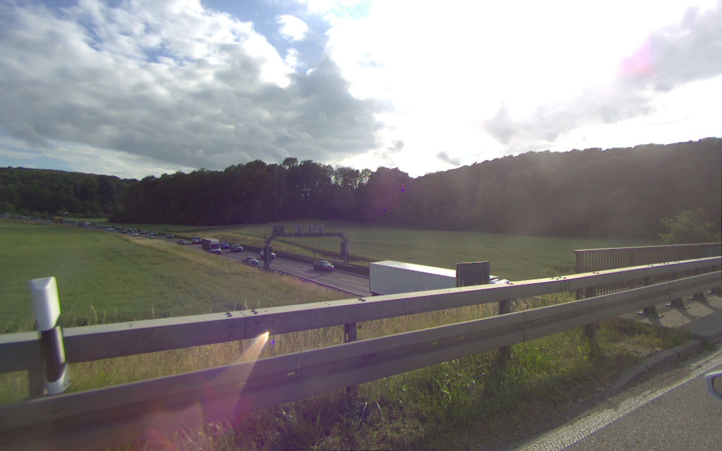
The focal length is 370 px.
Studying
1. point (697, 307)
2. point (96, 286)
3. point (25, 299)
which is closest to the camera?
point (697, 307)

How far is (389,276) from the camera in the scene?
117 ft

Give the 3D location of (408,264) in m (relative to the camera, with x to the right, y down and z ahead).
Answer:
(4.06, 3.20, 33.64)

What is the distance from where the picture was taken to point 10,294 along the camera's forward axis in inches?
1095

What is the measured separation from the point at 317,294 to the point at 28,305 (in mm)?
19050

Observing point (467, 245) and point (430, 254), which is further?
point (467, 245)

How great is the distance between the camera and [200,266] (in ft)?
150

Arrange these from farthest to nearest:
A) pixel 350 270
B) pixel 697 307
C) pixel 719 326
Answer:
pixel 350 270 → pixel 697 307 → pixel 719 326

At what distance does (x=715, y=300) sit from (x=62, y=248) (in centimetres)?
8393

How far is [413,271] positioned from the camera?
3311 centimetres

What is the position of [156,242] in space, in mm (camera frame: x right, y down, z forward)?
(-42404, 2858, 75801)

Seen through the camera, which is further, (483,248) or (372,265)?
(483,248)

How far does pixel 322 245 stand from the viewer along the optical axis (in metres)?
77.7

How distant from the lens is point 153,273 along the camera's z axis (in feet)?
130

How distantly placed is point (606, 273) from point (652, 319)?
116 centimetres

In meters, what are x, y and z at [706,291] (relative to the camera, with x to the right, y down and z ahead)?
(7.15, 1.27, 7.71)

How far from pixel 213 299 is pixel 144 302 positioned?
4.57 metres

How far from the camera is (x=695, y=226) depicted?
36420 mm

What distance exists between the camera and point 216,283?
34.9 metres

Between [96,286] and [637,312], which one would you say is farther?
[96,286]

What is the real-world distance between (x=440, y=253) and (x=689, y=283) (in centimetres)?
5833

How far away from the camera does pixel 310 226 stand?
190 ft

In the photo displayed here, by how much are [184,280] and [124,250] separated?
111ft
